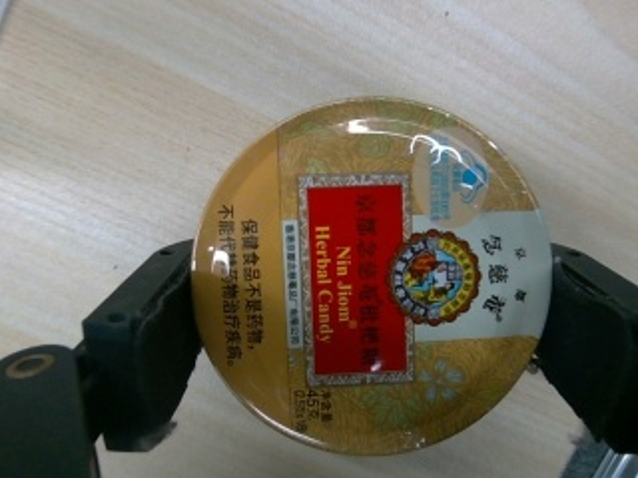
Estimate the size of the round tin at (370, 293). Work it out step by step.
True size ≈ 6.6 cm
Opposite edges: (370, 98), (370, 453)
Apparent size = 453 − 98 = 355 px
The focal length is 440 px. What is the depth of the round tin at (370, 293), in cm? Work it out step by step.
Depth = focal length × true size / apparent size = 440 × 6.6 / 355 = 8.2 cm
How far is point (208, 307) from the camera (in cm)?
7.1
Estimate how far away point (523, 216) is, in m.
0.072
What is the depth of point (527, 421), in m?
0.111
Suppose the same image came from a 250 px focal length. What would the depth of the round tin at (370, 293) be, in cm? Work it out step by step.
Depth = focal length × true size / apparent size = 250 × 6.6 / 355 = 4.6 cm
